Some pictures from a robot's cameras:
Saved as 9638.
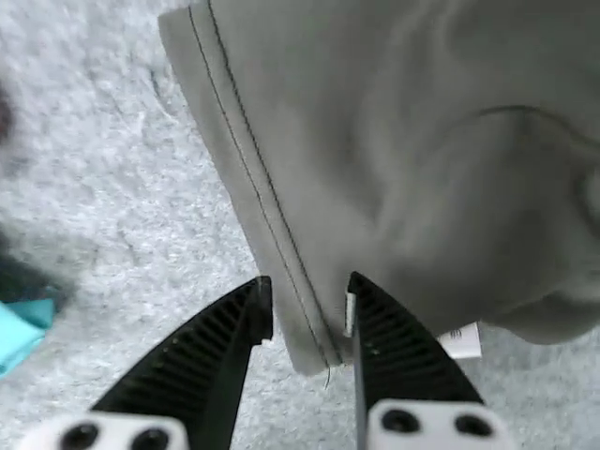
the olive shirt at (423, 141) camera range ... 17 cm.
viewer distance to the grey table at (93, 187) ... 18 cm.
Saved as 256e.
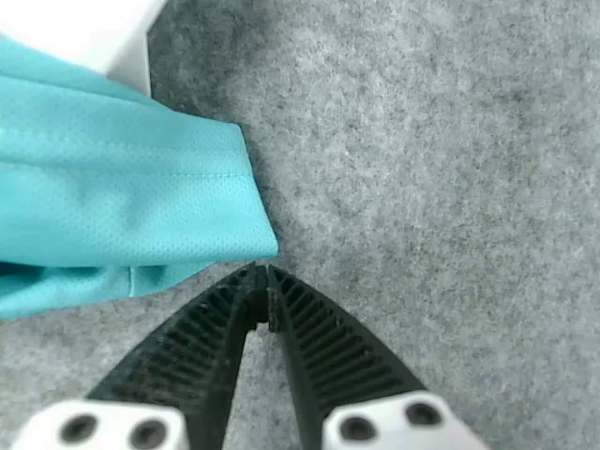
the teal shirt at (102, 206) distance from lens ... 10 cm.
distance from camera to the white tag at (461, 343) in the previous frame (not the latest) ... 20 cm.
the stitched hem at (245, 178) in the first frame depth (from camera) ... 18 cm.
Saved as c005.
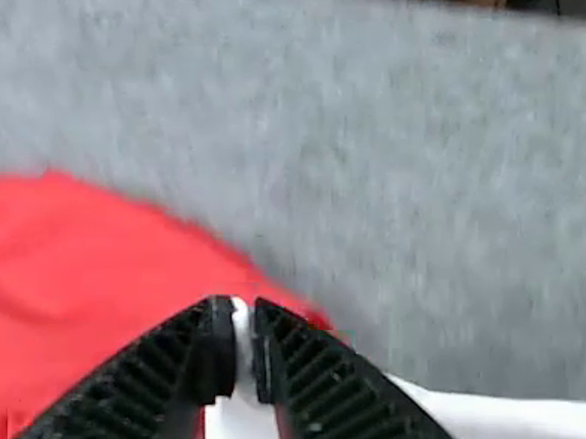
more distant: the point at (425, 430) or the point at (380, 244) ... The point at (380, 244).
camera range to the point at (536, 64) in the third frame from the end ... 16 cm.
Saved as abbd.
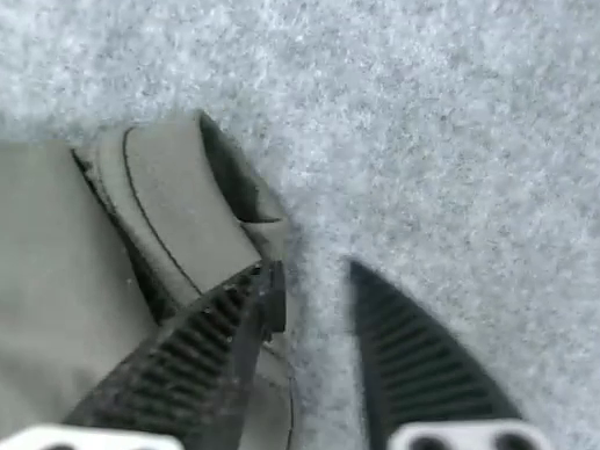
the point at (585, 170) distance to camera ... 17 cm.
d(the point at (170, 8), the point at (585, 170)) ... 14 cm.
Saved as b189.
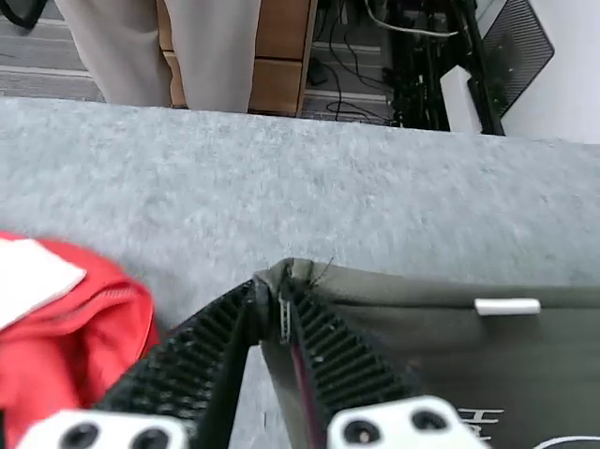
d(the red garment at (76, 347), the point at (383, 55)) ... 134 cm.
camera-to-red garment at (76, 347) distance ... 27 cm.
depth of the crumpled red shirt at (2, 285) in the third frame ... 27 cm.
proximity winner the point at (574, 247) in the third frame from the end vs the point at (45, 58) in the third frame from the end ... The point at (574, 247) in the third frame from the end.
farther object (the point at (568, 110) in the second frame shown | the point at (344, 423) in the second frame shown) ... The point at (568, 110) in the second frame shown.
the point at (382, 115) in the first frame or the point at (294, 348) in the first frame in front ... The point at (382, 115) in the first frame.
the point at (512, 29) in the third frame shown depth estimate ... 33 cm.
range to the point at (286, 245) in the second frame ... 14 cm.
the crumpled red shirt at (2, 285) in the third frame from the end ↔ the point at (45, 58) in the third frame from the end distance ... 14 cm.
